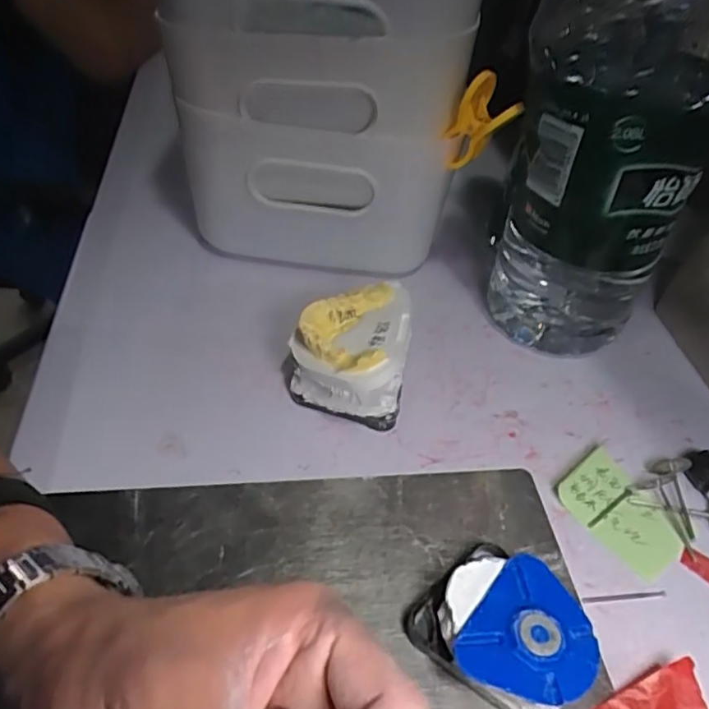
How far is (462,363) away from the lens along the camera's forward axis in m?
0.416

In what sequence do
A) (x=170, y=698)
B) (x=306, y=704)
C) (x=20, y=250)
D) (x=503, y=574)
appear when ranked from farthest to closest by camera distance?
(x=20, y=250), (x=503, y=574), (x=306, y=704), (x=170, y=698)

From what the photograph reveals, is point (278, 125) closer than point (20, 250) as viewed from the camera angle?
Yes

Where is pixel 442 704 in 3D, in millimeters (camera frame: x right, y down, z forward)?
(38, 152, 262)

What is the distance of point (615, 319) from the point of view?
0.420m

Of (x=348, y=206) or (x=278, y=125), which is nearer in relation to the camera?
(x=278, y=125)

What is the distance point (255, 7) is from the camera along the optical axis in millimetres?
309

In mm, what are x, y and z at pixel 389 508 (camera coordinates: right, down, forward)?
(19, 84, 329)

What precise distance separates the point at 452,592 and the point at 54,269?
3.155 ft

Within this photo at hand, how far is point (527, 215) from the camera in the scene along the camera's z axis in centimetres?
38.1

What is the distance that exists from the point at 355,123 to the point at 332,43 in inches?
1.89

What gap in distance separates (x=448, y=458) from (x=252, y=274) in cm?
20.7

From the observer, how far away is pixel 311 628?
0.162 m

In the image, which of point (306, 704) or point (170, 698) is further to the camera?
point (306, 704)

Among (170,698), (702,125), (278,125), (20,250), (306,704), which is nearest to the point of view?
(170,698)

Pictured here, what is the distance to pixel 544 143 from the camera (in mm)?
347

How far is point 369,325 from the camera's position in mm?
354

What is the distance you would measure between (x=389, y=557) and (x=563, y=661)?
93 millimetres

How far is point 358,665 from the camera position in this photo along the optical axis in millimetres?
151

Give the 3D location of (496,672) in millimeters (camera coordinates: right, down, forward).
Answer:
(58, 131, 248)

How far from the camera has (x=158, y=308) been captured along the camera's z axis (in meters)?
0.460

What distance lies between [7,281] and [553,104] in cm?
103.6

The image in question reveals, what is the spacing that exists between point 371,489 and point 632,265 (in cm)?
20.6
